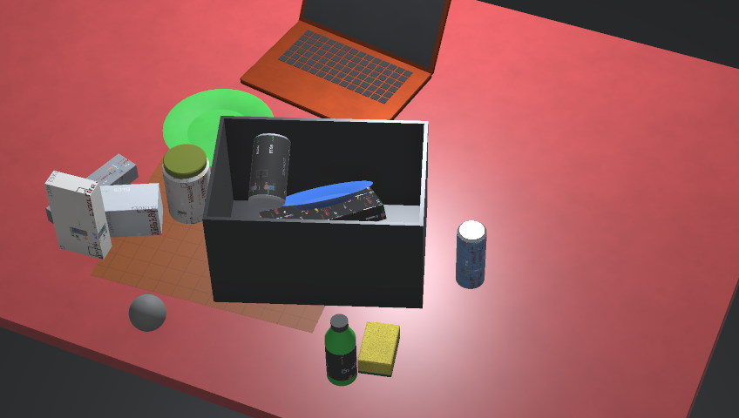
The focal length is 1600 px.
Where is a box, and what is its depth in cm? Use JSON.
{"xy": [132, 209], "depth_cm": 298.0}
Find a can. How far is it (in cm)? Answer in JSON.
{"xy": [471, 254], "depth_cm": 285.3}
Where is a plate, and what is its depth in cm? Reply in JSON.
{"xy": [326, 195], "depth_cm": 296.8}
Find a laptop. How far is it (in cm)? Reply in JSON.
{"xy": [354, 57], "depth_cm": 335.2}
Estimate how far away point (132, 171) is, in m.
3.12
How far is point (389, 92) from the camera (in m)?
3.28
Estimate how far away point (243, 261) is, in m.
2.83
